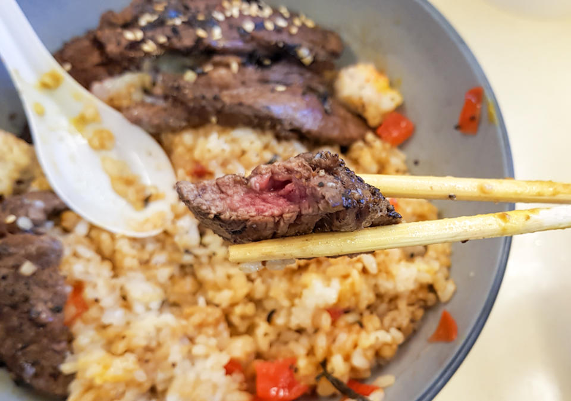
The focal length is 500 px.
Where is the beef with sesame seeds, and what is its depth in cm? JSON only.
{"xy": [249, 102], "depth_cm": 16.5}
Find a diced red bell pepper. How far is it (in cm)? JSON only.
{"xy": [278, 381], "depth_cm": 15.2}
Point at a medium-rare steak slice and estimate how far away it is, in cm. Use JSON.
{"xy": [287, 200], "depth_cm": 11.2}
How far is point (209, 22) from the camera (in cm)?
17.1
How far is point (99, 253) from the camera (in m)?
0.165
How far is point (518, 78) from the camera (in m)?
0.198
